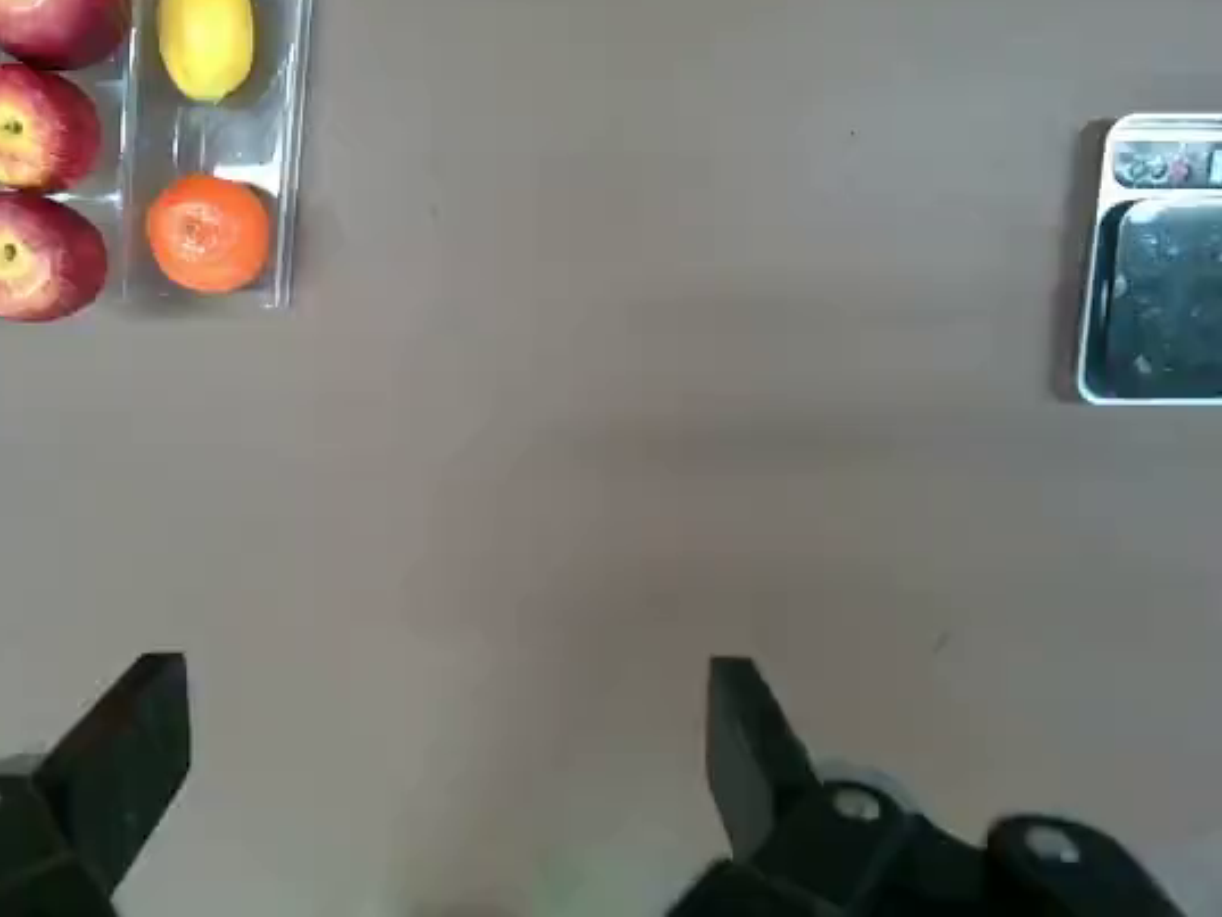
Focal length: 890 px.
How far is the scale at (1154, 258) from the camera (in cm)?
62.8
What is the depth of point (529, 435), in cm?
65.4
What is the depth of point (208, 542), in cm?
66.6
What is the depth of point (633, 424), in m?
0.65
